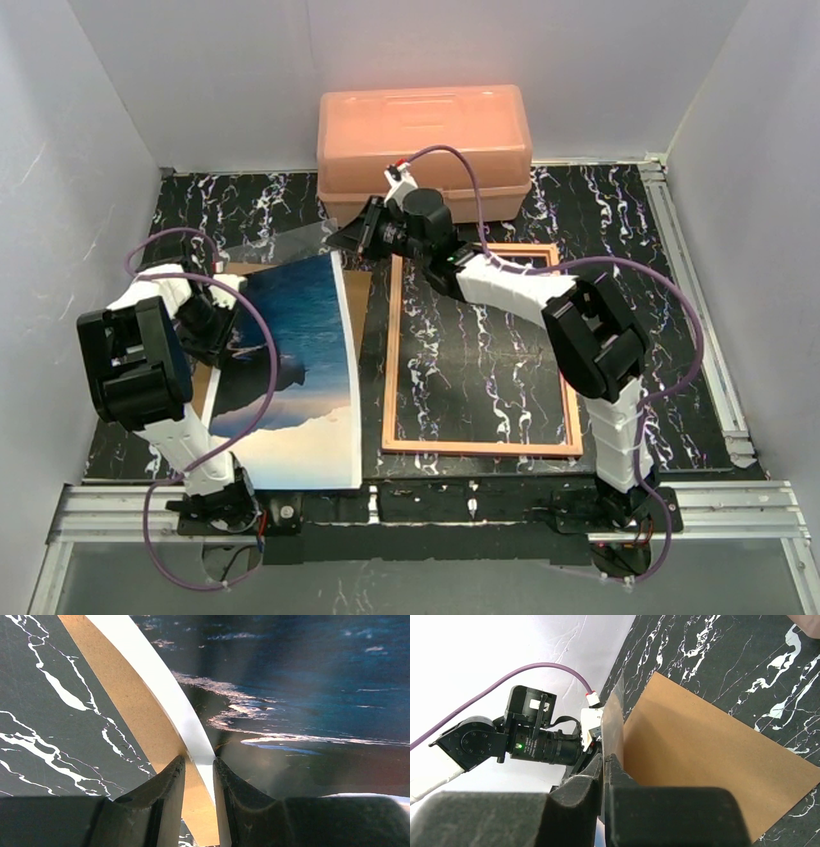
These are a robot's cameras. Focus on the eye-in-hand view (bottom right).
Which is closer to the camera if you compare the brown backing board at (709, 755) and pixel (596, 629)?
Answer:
The brown backing board at (709, 755)
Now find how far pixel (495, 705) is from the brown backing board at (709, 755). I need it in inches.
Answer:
19.3 in
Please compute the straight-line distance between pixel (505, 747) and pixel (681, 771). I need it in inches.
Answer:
10.5 in
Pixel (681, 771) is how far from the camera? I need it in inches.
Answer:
12.5 in
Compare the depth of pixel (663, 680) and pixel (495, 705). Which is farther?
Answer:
Pixel (495, 705)
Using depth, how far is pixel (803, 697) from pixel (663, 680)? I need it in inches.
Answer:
8.6 in
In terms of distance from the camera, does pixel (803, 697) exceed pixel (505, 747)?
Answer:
No
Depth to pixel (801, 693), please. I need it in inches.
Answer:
8.7 in
